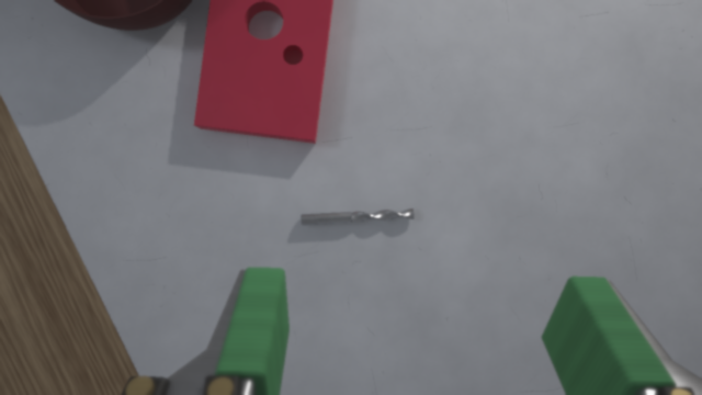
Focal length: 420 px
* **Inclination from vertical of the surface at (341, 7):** 90 deg
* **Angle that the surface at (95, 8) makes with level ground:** 0 deg
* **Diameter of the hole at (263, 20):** 1.1 inches
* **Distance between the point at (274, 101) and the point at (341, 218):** 3.8 inches
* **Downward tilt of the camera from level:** 88 deg
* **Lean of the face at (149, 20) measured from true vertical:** 8 deg
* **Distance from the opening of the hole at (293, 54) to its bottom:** 0.4 inches
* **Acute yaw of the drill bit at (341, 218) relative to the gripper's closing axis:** 5 deg
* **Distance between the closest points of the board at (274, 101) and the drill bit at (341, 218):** 2.1 inches
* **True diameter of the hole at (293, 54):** 0.6 inches
